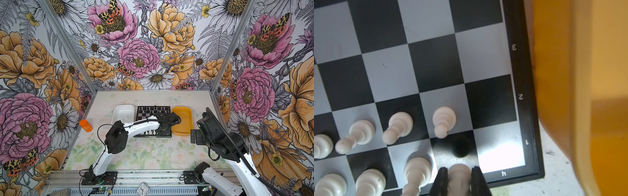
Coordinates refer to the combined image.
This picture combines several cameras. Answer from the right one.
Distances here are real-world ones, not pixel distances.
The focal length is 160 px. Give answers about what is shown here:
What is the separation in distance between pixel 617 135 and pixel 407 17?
177 mm

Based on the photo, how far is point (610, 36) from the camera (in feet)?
0.40

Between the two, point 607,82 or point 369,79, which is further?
point 607,82

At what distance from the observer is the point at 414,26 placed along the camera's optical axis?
0.10 meters

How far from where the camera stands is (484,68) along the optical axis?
0.11 meters

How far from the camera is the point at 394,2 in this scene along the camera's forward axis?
0.10 meters

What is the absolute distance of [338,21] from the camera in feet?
0.32

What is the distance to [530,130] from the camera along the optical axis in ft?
0.40

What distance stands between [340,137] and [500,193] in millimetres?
135

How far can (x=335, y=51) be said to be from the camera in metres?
0.10

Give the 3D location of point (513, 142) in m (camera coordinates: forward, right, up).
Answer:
(0.122, 0.030, -0.029)

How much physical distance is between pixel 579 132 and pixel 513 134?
0.06m

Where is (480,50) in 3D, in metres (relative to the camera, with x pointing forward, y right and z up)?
(0.106, 0.006, 0.030)

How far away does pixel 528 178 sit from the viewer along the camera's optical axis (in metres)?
0.13

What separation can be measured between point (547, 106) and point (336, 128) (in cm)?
14.3

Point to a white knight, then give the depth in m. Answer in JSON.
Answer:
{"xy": [458, 195], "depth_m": 0.087}

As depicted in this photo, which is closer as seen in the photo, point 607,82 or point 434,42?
point 434,42

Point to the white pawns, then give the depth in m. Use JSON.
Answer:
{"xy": [444, 118], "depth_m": 0.106}

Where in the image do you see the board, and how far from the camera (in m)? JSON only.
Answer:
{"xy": [375, 20], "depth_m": 0.098}
